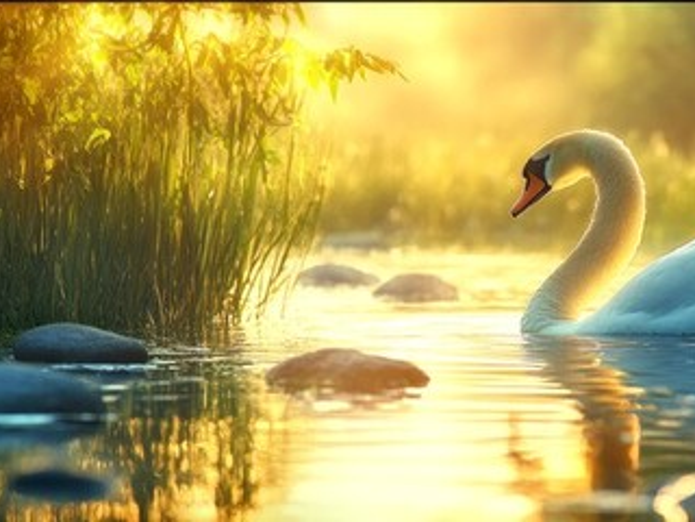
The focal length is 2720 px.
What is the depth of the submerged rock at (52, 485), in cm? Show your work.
Endpoints: (7, 485), (109, 485)
True size ≈ 31.5 cm
Size in the image = 109 − 7 = 102 px
Depth = focal length × true size ÷ size in the image = 2720 × 31.5 ÷ 102 = 840.0 cm
